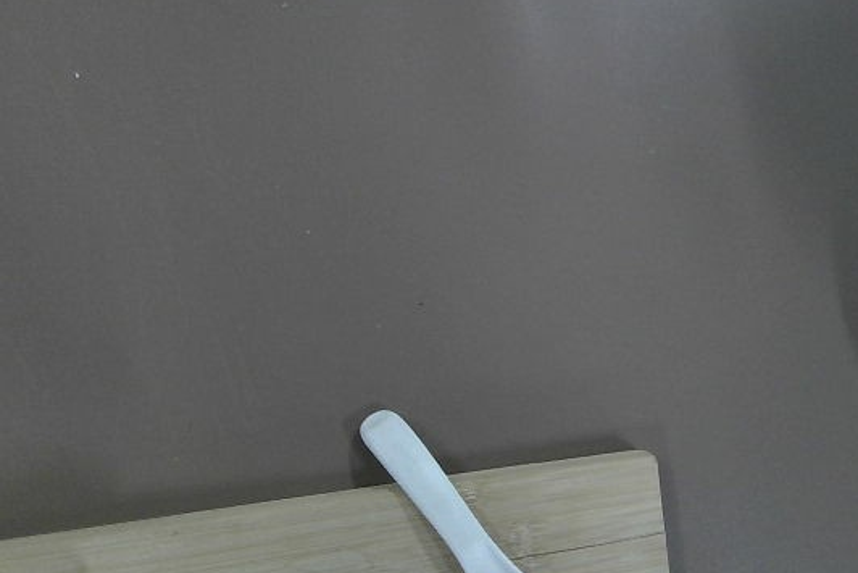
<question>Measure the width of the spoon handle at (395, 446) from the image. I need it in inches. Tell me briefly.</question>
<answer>0.6 inches</answer>
